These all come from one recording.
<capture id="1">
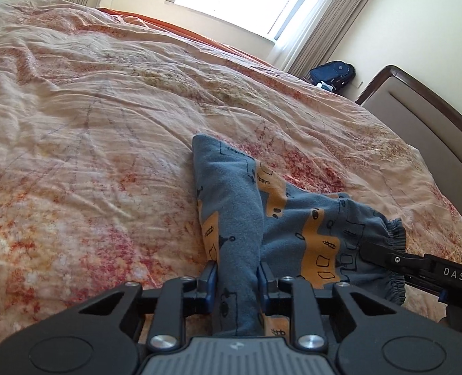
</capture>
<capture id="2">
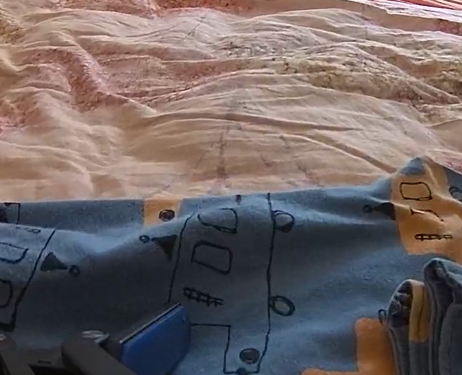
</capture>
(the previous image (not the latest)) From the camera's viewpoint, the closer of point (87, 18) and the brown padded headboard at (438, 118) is point (87, 18).
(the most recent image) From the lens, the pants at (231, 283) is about 0.169 m away.
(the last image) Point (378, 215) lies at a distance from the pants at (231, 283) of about 0.072 m.
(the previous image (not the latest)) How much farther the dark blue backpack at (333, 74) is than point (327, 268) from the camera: 1.964 m.
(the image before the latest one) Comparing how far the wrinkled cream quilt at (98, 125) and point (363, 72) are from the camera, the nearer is the wrinkled cream quilt at (98, 125).
